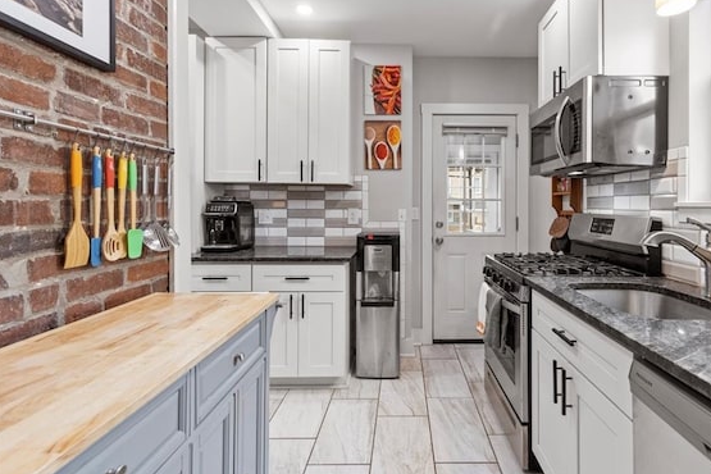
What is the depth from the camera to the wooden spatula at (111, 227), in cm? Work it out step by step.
Edges: (111, 151), (111, 261)
True span parallel to the image plane ~ 33.1 cm
Apparent span = 261 - 151 = 110 px
Focal length ~ 420 px
Distance from the camera = focal length * true span / apparent span = 420 * 33.1 / 110 = 126.4 cm
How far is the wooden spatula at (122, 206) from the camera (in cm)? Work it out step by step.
Edges: (122, 153), (120, 258)
True span parallel to the image plane ~ 32.6 cm
Apparent span = sqrt((122 - 120)**2 + (258 - 153)**2) = 105 px
Distance from the camera = focal length * true span / apparent span = 420 * 32.6 / 105 = 130.4 cm
